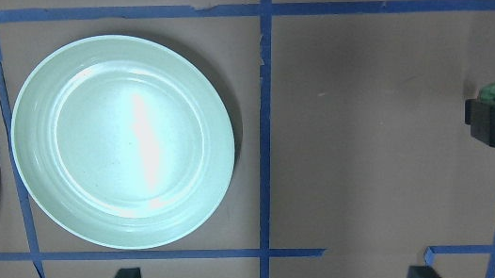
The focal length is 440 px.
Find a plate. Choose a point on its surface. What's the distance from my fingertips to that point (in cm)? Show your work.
Where the fingertips would meet: pixel (273, 277), depth ≈ 15.9 cm
Plate: pixel (122, 140), depth ≈ 40.6 cm
Forward = object depth - fingertip depth = 40.6 - 15.9 = 24.7 cm
Right of the fingertips ≈ -12.1 cm
Down from the fingertips ≈ -6.6 cm
Straight-line distance = √(forward² + right² + down²) = √(24.7² + (-12.1)² + (-6.6)²) = 28.3 cm
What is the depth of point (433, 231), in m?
0.445
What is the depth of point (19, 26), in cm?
37.7
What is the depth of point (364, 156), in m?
0.417
